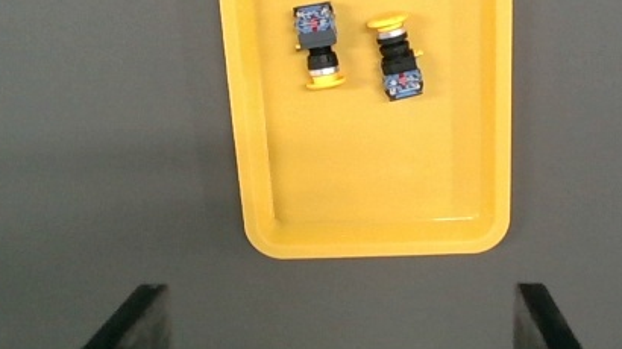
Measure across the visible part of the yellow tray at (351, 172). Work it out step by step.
Actual span ~ 26.7 cm
Opposite edges: (229, 88), (511, 78)
Span in the image = sqrt((511 - 229)**2 + (88 - 78)**2) = 282 px
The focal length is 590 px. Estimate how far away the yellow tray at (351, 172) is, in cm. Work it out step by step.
Depth = focal length * actual span / span in the image = 590 * 26.7 / 282 = 55.9 cm
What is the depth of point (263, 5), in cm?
56.4
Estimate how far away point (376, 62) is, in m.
0.576
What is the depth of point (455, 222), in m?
0.611
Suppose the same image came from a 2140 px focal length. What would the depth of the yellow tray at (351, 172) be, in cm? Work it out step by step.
Depth = focal length * actual span / span in the image = 2140 * 26.7 / 282 = 202.6 cm
